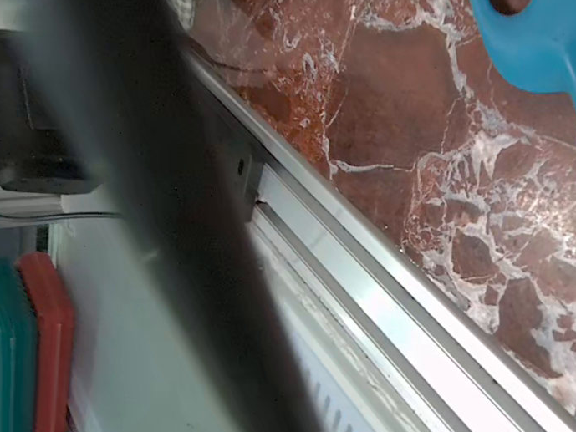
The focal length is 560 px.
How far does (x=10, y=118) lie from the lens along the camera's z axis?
0.35m

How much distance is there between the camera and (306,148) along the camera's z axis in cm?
33.9

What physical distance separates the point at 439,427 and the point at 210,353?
24.2cm

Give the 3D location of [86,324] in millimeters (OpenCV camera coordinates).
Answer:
(-230, 121, 735)

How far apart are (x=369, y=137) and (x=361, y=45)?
44 millimetres

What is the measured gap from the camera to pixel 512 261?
0.22 metres

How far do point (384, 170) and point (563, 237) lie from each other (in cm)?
10.4

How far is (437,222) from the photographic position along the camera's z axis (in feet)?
0.84

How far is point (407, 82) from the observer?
26.5 centimetres

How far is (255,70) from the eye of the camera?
0.38 m

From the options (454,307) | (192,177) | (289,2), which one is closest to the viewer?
(192,177)

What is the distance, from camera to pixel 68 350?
0.78 m

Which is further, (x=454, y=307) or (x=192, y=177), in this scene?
(x=454, y=307)

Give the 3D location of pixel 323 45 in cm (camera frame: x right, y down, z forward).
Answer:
(2.2, -8.8, 31.7)

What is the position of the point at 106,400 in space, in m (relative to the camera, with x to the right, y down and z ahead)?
(-0.197, 0.197, 0.697)

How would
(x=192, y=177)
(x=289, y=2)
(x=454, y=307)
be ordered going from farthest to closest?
1. (x=289, y=2)
2. (x=454, y=307)
3. (x=192, y=177)

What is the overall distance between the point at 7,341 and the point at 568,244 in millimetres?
680

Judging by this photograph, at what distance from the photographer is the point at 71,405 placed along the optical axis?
2.708 ft

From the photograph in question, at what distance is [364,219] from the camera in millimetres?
301

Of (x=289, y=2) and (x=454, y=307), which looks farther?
(x=289, y=2)

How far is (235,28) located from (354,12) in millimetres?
124

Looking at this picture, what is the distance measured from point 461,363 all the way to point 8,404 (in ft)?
2.23
